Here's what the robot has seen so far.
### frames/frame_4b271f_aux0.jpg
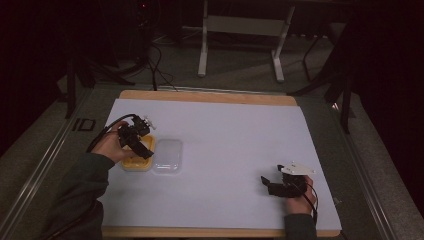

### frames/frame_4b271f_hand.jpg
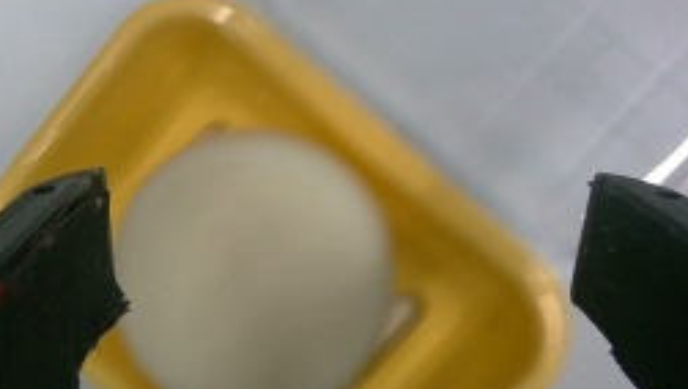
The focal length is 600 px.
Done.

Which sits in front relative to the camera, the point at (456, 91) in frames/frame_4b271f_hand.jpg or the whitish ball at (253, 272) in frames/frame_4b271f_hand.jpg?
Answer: the whitish ball at (253, 272) in frames/frame_4b271f_hand.jpg
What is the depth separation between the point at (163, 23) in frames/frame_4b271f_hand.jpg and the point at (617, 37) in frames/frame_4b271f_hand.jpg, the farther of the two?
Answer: approximately 1.2 in
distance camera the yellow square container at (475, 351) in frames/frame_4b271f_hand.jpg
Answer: approximately 6.3 in
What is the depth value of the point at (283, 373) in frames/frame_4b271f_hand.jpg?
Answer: approximately 5.1 in
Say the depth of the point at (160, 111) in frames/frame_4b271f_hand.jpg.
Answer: approximately 6.6 in
